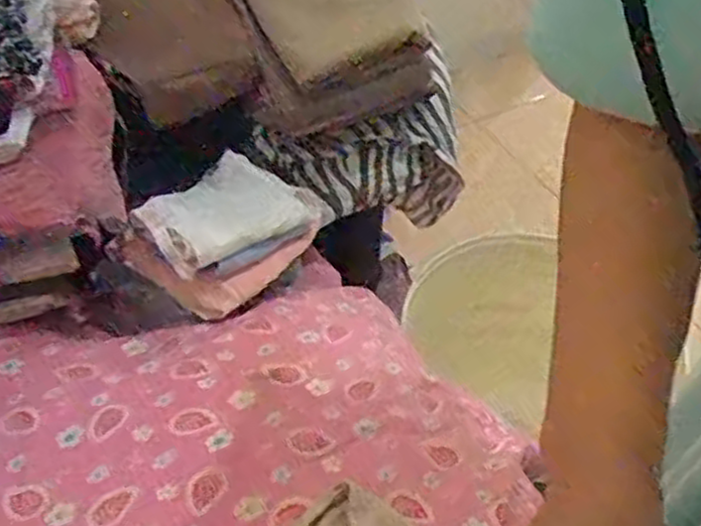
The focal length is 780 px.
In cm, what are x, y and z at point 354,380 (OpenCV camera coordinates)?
(0.3, 8.6, 56.8)

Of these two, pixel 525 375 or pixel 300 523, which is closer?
pixel 300 523

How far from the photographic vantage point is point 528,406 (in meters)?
1.13

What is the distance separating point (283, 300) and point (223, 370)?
0.11 m

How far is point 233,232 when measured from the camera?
626 millimetres

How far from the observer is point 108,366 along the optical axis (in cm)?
57.6

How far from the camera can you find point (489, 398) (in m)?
1.11

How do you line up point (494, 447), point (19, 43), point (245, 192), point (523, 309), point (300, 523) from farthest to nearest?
point (523, 309) > point (245, 192) > point (494, 447) > point (19, 43) > point (300, 523)

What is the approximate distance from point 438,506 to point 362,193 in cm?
33.5

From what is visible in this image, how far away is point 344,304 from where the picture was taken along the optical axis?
683 millimetres

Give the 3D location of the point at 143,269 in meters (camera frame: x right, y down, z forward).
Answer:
(-0.178, 0.006, 0.659)

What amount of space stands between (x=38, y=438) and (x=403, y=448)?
24.7 cm

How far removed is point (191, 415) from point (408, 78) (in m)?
0.35

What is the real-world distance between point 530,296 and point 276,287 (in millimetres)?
574

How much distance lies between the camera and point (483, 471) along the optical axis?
541 mm

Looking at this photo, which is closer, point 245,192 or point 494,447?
point 494,447

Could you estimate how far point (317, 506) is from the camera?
1.543ft

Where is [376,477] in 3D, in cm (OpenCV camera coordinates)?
(1.6, 13.8, 49.9)

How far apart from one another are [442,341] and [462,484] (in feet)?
1.84

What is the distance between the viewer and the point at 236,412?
52.6 cm

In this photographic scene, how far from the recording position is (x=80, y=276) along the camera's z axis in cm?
63.3

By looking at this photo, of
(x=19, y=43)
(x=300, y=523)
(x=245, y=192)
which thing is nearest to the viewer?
(x=300, y=523)
